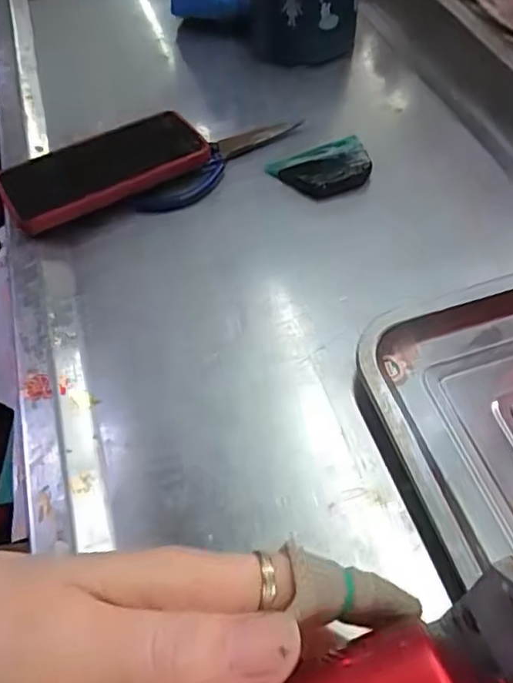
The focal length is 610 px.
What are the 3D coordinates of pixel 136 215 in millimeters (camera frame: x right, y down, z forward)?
(-99, -105, 511)

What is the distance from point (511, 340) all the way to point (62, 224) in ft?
1.149

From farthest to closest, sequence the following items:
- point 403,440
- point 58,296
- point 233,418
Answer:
point 58,296
point 233,418
point 403,440

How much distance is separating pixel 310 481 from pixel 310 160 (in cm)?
29.4

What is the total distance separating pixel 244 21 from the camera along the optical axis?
67.5 cm

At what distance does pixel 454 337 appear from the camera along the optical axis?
0.411m

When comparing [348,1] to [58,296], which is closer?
[58,296]

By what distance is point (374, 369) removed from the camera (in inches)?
15.00

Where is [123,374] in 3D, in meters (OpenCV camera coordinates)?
(-0.087, 0.021, 0.414)

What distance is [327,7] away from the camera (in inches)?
23.95

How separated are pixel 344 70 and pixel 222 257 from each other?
323 mm

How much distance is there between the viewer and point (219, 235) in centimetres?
48.4

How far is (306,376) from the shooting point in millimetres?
403

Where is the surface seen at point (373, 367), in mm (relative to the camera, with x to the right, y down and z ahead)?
(73, 16, 382)

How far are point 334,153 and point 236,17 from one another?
27.1 centimetres

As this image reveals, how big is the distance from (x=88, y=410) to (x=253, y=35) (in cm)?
48.1

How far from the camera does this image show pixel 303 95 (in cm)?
67.4

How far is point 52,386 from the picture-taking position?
1.330 ft

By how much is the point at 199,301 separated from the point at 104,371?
0.083 metres

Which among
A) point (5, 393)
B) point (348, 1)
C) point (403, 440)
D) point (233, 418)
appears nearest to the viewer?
point (403, 440)

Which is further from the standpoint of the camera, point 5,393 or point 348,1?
point 5,393

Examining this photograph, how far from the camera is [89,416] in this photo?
0.397 meters

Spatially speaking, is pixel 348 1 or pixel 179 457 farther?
pixel 348 1
